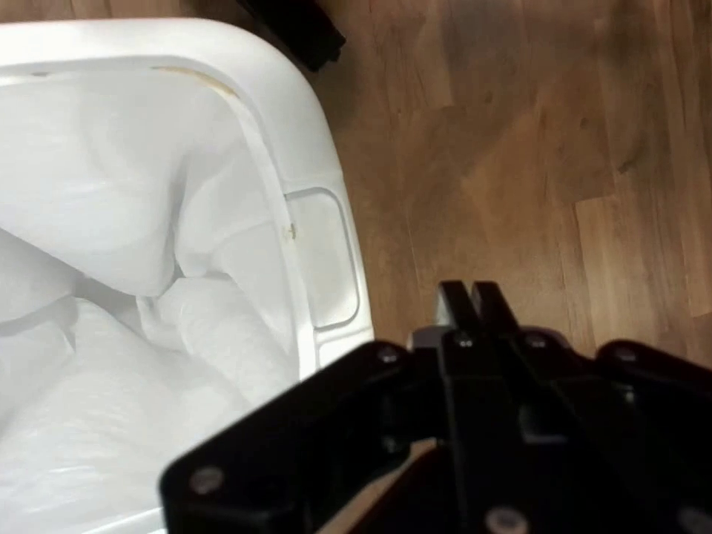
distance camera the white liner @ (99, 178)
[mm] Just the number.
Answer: 303
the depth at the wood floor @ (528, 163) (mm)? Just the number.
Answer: 1023
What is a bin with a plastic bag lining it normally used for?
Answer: It is normally used for collecting trash.
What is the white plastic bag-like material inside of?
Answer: a white bin
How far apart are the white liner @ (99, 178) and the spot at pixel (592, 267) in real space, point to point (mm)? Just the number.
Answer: 988
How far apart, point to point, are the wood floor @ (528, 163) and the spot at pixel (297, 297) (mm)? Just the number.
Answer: 806
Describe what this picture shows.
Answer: A black gripper is held above a brown wood-look floor beside a white bin with a white plastic liner inside.
